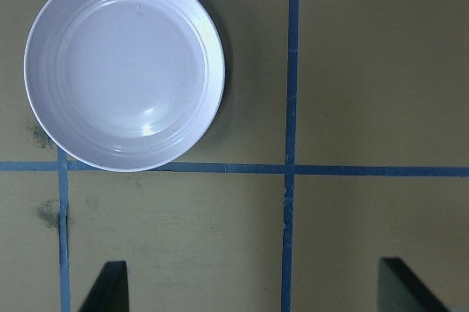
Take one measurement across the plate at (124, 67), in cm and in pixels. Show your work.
Physical size ~ 19.7 cm
Opposite edges: (24, 69), (224, 69)
Size in pixels = 224 - 24 = 200 px
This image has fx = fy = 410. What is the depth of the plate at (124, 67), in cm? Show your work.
Distance from the camera = focal length * physical size / size in pixels = 410 * 19.7 / 200 = 40.4 cm
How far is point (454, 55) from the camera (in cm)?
40.8
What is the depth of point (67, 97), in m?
0.424
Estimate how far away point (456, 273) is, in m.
0.426
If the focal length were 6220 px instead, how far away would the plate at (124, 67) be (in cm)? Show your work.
Distance from the camera = focal length * physical size / size in pixels = 6220 * 19.7 / 200 = 612.7 cm
